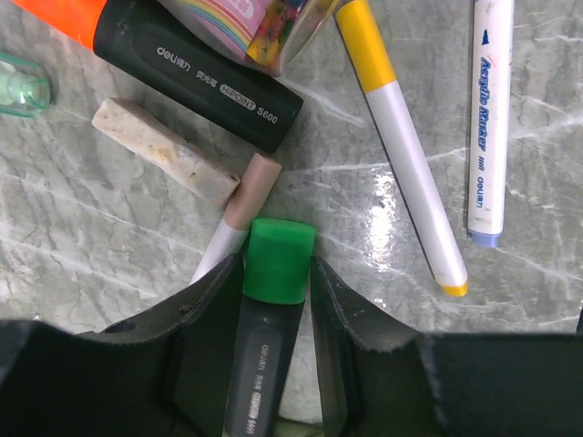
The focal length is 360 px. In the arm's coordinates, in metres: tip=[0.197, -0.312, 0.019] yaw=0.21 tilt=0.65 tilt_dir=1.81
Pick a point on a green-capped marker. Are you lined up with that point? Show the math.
Green-capped marker: at (280, 245)
Going straight down, the gripper lands at: (276, 263)
Gap right in the image ≈ 0.002 m
Gap up in the image ≈ 0.010 m
Image right, in the arm's axes = (cos(yaw), sin(yaw)) = (cos(0.21), sin(0.21)) = (0.978, 0.208)
Image up, in the arm's axes = (-sin(yaw), cos(yaw)) = (-0.208, 0.978)
Move = gap right × image right + gap up × image up = 0.002 × (0.978, 0.208) + 0.010 × (-0.208, 0.978) = (0.000, 0.010) m
Target = tip + move = (0.197, -0.312) + (0.000, 0.010) = (0.197, -0.302) m
Distance to move = √(0.000² + 0.010²) = 0.010 m
Lined up (within 0.02 m)? 0.010 < 0.02, so yes
